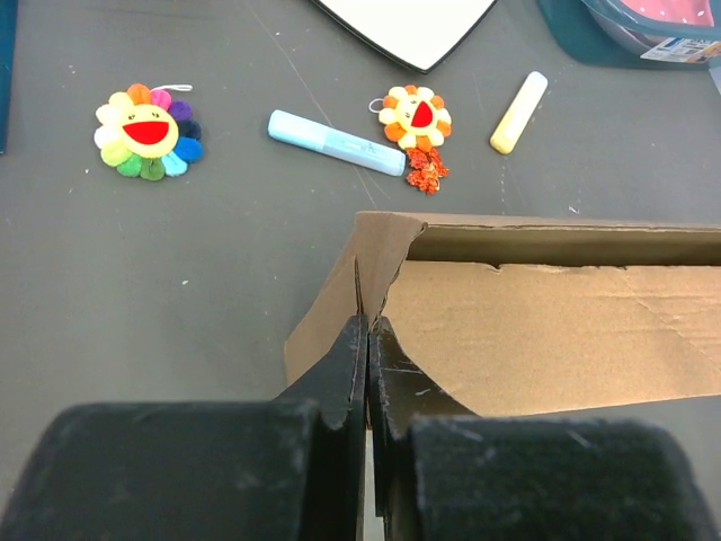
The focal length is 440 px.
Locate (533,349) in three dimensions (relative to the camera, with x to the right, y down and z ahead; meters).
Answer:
(0.066, 0.031, 0.172)

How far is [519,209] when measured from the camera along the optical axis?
1.391 ft

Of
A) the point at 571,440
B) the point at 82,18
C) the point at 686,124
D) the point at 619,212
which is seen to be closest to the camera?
the point at 571,440

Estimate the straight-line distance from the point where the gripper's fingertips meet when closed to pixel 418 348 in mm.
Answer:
22

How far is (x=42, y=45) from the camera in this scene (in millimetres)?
329

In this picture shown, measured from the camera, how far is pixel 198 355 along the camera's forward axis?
0.984 ft

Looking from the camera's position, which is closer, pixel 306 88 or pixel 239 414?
pixel 239 414

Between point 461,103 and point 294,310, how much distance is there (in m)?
0.271

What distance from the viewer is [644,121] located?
1.718 feet

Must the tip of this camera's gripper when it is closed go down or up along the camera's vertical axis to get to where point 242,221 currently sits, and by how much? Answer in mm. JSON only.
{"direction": "up", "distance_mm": 57}

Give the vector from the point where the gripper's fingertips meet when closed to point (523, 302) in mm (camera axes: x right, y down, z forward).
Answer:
(64, -6, 33)

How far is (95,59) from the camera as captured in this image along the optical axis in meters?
0.339

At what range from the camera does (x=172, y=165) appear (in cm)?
32.4

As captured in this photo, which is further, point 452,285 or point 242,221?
point 242,221

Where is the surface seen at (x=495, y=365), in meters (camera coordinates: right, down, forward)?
(0.048, 0.035, 0.164)

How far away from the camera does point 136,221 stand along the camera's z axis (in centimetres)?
31.3

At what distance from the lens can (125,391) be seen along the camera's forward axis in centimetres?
28.1

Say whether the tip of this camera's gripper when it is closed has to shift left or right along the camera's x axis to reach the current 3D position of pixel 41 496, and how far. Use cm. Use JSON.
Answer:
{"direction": "left", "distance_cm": 2.4}

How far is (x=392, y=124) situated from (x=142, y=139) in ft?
0.666

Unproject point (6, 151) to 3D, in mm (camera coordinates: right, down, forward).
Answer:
(-248, -82, 300)

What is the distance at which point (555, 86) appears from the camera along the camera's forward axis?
492 mm

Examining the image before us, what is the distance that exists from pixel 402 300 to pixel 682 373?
126mm

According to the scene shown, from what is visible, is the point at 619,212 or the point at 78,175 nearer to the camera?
the point at 78,175

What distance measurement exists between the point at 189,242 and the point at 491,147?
0.297m

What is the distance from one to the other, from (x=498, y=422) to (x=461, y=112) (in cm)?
44.6

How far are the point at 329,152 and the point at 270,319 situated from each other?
0.146m

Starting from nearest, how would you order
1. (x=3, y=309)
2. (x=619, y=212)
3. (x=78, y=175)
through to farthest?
(x=3, y=309)
(x=78, y=175)
(x=619, y=212)
